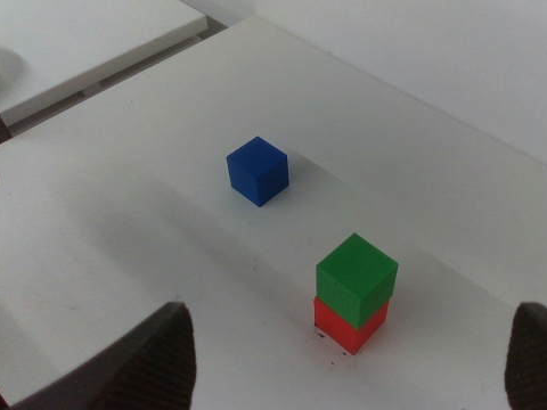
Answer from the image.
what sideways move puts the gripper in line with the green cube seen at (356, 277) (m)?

Right 0.018 m.

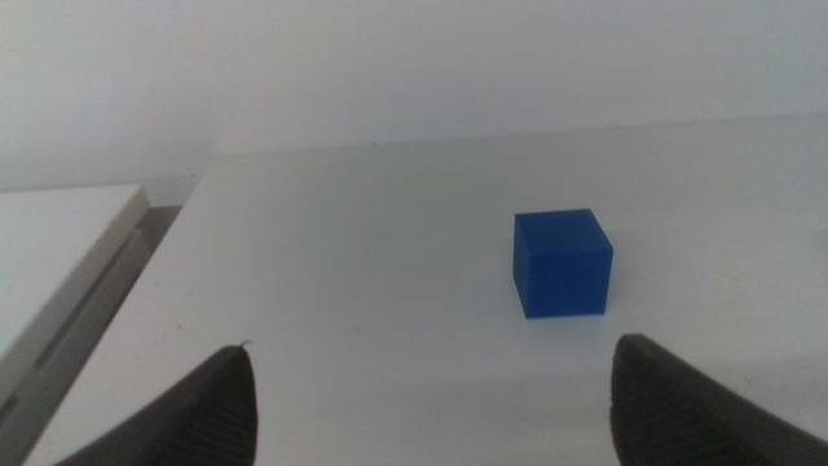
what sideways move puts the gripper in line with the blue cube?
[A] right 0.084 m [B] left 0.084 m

[A]

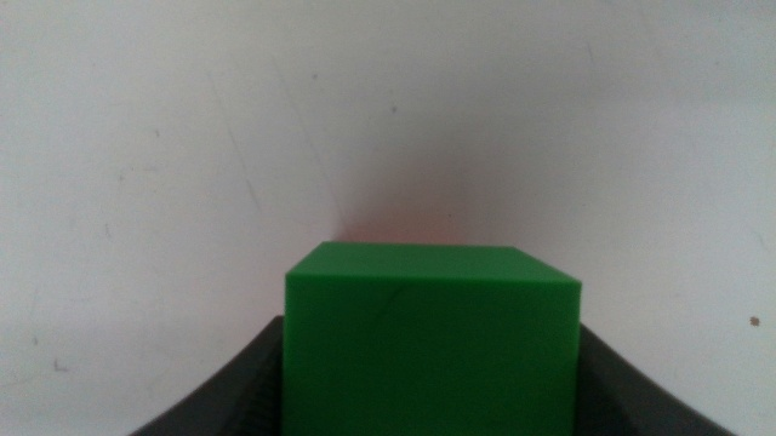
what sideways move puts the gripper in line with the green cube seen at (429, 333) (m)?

Right 0.001 m.

